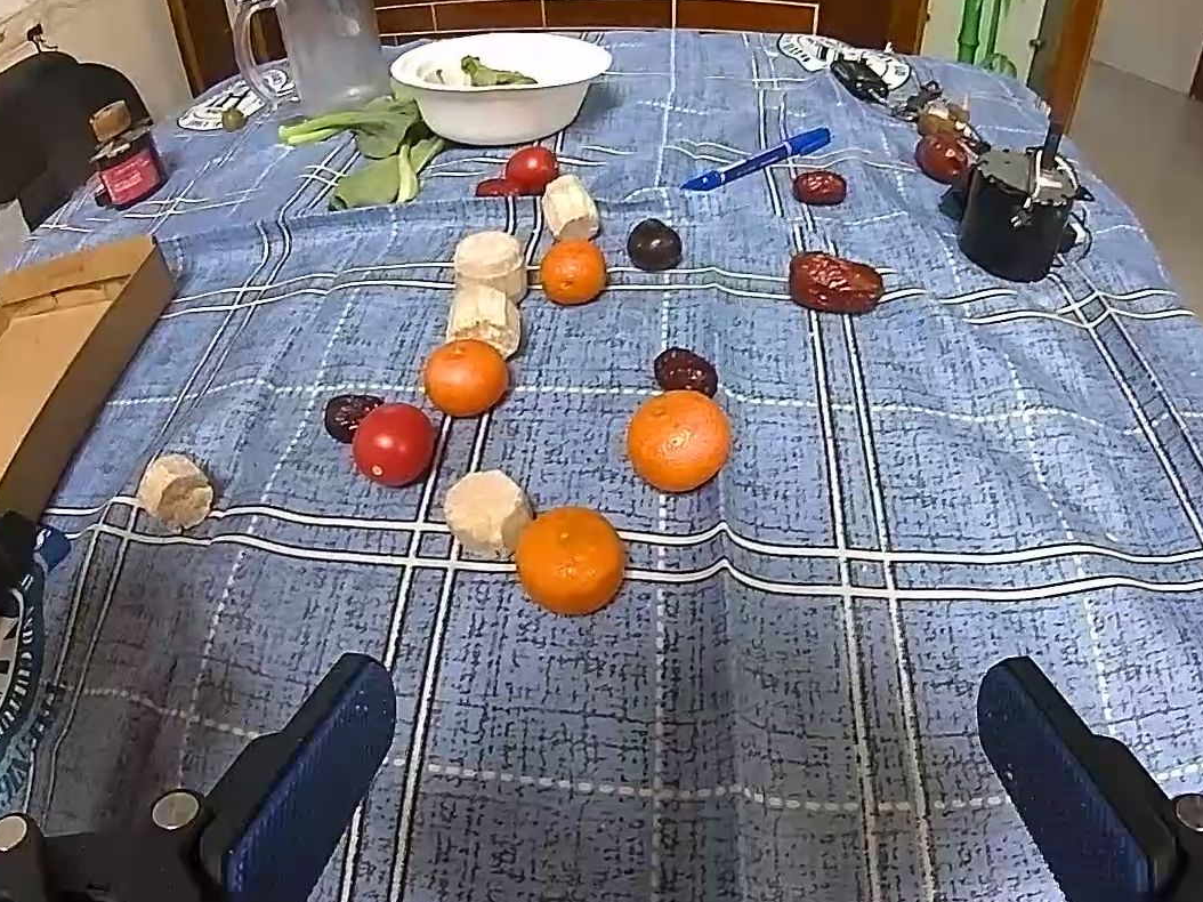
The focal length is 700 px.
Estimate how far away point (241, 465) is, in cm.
25.1
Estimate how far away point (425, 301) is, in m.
0.32
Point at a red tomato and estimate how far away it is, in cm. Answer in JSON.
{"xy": [396, 443], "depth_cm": 23.6}
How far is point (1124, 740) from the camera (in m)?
0.18
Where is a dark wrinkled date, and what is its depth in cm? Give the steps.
Pixel: (826, 283)
Edge pixels: (789, 274), (880, 297)
Apparent span = √((880 - 789)² + (297 - 274)²) = 94 px
Real span ≈ 4.4 cm
Distance = focal length · real span / apparent span = 700 · 4.4 / 94 = 32.8 cm
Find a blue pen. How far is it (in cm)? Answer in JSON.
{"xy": [801, 144], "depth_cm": 43.0}
